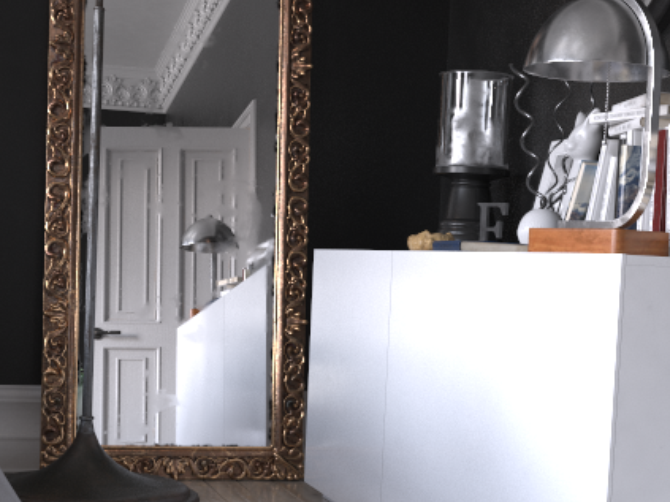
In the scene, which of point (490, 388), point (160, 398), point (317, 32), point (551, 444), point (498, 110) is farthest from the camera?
point (317, 32)

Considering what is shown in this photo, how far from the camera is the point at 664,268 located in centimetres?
275

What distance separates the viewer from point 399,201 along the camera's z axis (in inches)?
224

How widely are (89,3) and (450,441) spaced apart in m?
2.51

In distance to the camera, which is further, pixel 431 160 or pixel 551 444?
pixel 431 160

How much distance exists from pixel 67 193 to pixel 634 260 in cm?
292

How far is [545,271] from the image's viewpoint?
3076mm

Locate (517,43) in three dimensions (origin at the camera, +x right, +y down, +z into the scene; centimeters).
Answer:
(65, -73, 503)

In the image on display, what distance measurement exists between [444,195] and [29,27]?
171cm

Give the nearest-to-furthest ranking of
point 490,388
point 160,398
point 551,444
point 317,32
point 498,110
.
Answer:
point 551,444
point 490,388
point 498,110
point 160,398
point 317,32

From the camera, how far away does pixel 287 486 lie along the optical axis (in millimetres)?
5189

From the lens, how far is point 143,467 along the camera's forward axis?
5.20m

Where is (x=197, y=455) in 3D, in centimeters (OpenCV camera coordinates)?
(-52, 77, 524)

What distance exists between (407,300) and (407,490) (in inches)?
21.2

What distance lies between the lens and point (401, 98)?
18.7ft

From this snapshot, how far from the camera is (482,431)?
338cm

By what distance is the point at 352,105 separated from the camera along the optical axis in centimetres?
563

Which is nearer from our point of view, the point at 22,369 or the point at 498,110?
the point at 498,110

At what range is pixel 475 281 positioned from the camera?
348cm

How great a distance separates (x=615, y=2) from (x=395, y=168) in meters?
2.65

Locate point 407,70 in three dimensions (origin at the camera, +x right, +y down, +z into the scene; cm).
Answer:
(29, -72, 569)

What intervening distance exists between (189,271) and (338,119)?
2.86ft

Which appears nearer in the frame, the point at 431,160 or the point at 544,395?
the point at 544,395
